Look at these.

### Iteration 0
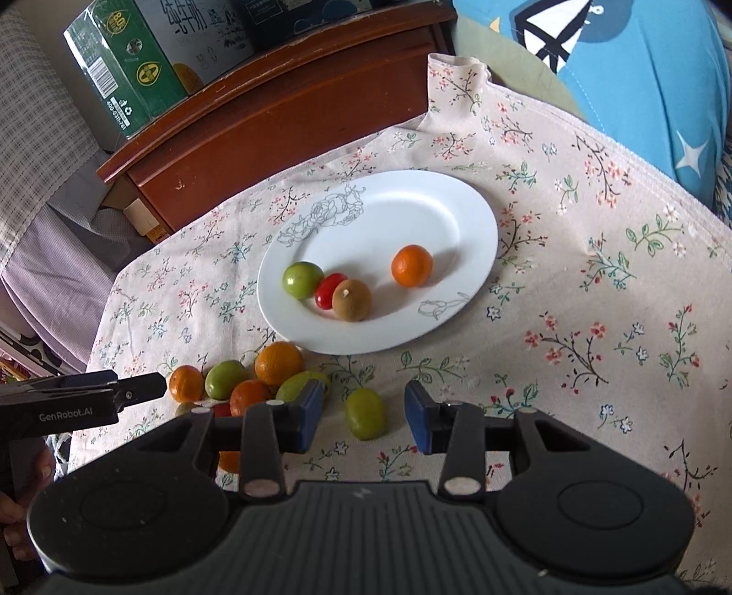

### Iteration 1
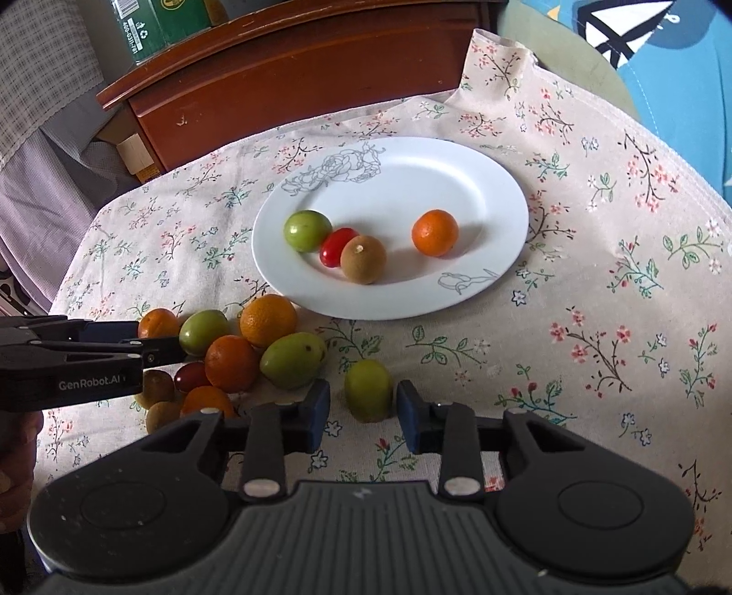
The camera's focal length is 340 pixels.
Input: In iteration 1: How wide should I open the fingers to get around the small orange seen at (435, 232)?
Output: It measures about 3.0 centimetres.
